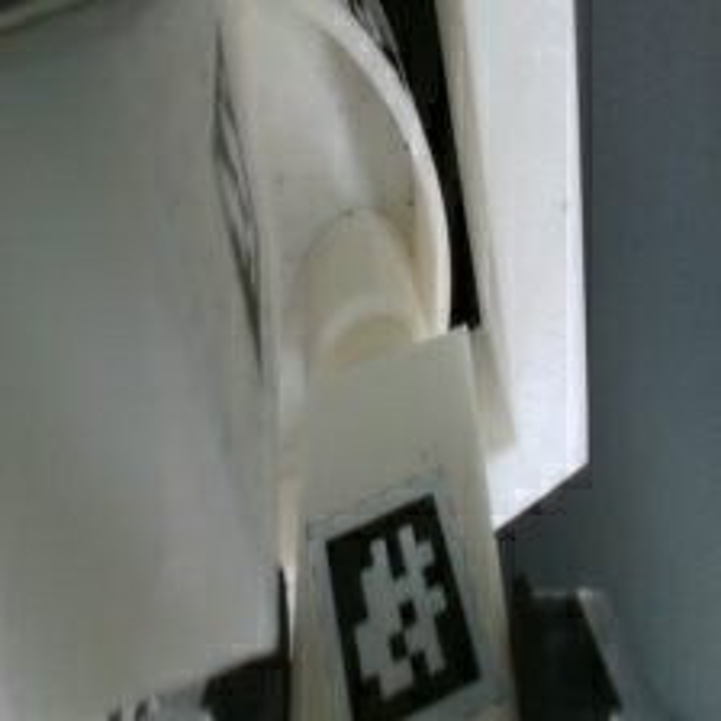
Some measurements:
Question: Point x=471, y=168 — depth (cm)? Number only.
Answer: 11.2

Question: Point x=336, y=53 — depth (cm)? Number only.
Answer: 9.7

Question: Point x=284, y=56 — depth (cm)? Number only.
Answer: 11.3

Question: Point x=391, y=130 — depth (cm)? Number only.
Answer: 10.1

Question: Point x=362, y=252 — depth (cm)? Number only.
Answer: 10.3

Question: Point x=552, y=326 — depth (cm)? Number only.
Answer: 12.6

